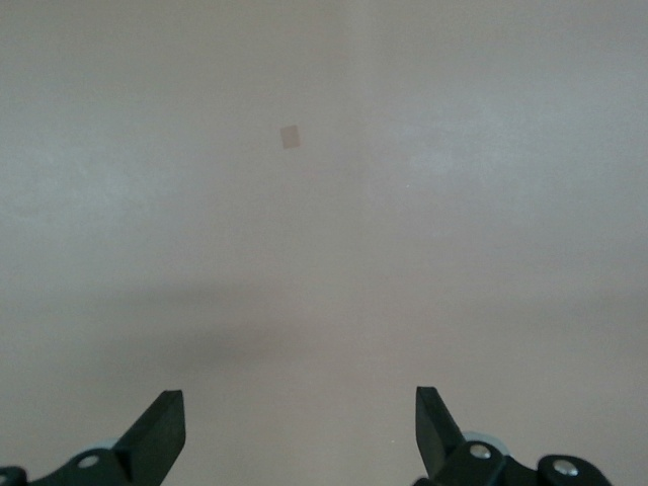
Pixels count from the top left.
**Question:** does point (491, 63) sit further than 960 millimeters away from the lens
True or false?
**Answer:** false

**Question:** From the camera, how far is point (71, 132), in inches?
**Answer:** 21.0

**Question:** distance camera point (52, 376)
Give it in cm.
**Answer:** 57.7

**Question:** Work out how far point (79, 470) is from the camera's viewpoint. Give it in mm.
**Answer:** 99

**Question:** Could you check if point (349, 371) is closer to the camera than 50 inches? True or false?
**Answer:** true

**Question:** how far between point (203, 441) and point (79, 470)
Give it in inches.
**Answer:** 22.1

